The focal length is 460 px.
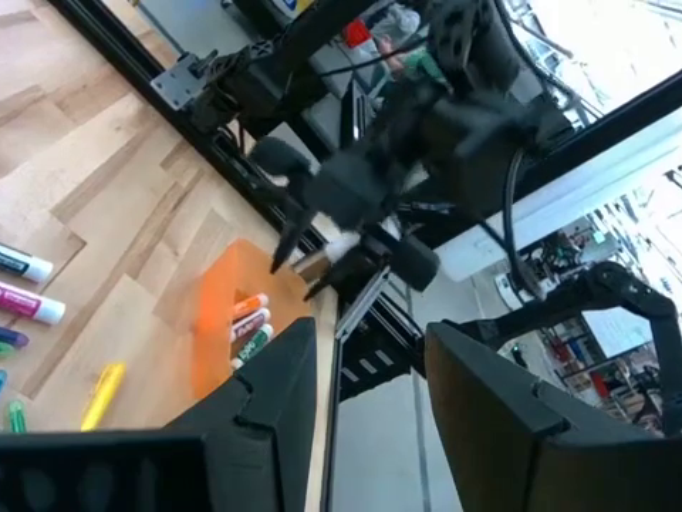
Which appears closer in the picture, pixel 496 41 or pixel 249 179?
pixel 496 41

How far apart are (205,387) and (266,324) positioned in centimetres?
14.5

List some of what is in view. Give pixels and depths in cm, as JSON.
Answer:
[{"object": "bench", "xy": [91, 171], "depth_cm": 48.0}]

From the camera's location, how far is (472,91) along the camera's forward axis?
0.351 meters

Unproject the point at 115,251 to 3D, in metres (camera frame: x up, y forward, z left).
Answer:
(0.005, 0.452, 0.224)

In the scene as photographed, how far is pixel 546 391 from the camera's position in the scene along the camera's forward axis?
0.238 ft

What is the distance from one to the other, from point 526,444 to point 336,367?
2.006 feet

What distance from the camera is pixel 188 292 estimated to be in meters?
0.505

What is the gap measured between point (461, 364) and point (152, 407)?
0.380 m

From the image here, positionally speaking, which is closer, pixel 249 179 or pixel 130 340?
pixel 130 340

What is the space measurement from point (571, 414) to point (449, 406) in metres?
0.028

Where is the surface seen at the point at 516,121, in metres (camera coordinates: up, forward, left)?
(0.092, 0.317, -0.120)

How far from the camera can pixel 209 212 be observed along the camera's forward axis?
2.011 feet

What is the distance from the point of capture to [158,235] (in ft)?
1.683

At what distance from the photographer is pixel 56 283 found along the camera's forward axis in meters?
0.382

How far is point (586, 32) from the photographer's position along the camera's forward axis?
3975 millimetres

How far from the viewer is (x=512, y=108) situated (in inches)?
12.79

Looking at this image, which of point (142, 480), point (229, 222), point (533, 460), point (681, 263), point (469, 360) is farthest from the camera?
point (681, 263)
